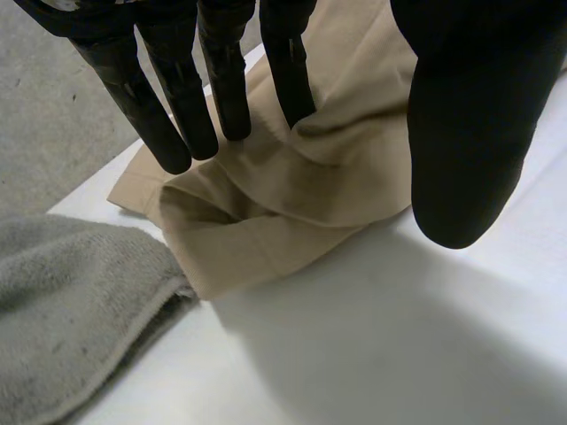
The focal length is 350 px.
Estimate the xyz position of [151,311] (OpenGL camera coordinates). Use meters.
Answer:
(-0.067, -0.048, -0.175)

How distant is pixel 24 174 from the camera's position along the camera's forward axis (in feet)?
1.67

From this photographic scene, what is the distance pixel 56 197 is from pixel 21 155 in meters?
0.07

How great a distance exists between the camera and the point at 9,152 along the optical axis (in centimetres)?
49.2

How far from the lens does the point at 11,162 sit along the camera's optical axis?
497mm

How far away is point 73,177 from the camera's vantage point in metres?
0.54

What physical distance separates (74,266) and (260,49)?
48.8 centimetres

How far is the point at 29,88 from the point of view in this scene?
47.7 centimetres

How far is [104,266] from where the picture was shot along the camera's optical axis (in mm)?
214

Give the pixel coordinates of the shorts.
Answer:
(257, 235)

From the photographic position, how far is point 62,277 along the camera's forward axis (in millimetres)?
239

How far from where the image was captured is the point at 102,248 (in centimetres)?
22.2

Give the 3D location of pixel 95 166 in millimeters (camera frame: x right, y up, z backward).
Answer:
(-303, 79, -553)
